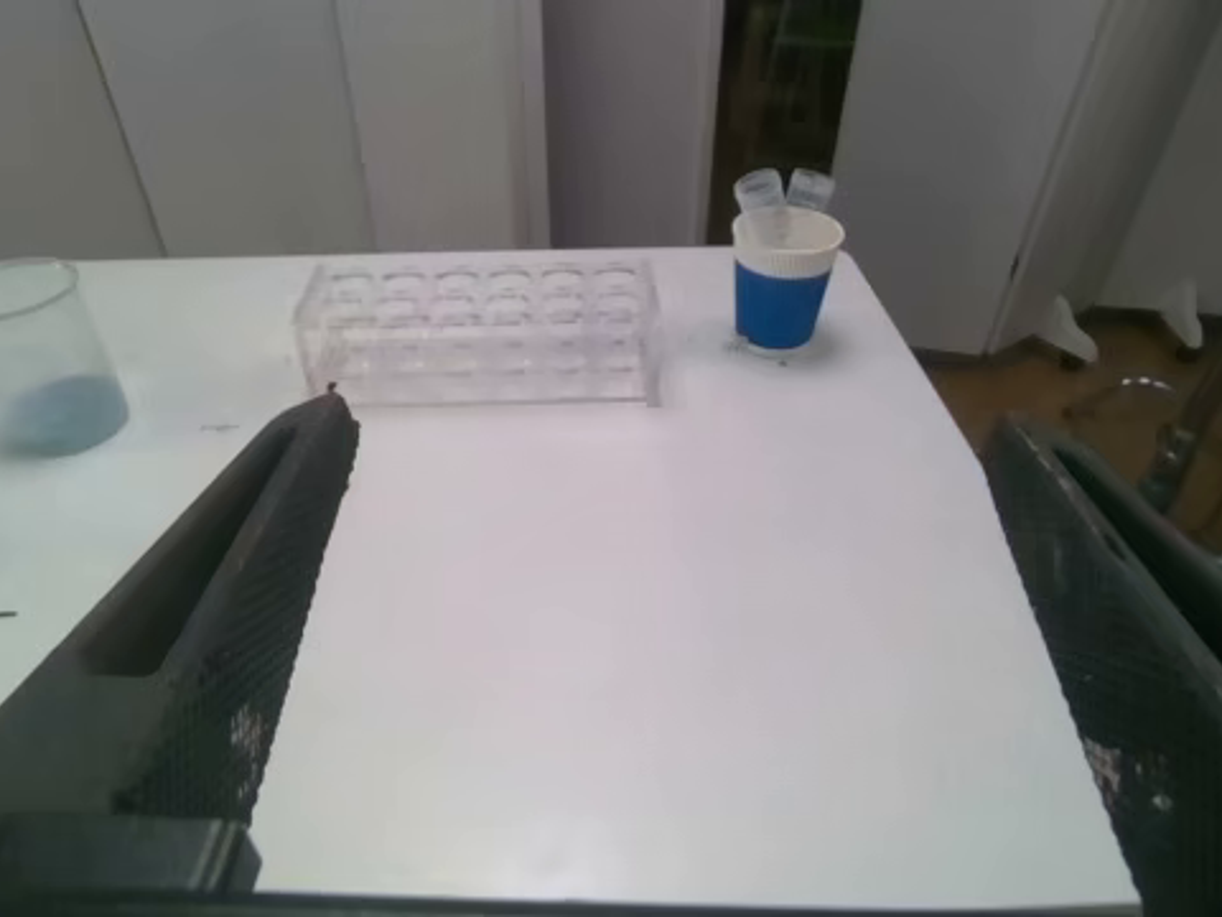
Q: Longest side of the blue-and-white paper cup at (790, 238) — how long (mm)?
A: 99 millimetres
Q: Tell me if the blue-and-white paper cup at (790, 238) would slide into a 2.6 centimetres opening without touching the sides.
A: nope
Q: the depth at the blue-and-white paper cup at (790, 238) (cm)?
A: 58.4 centimetres
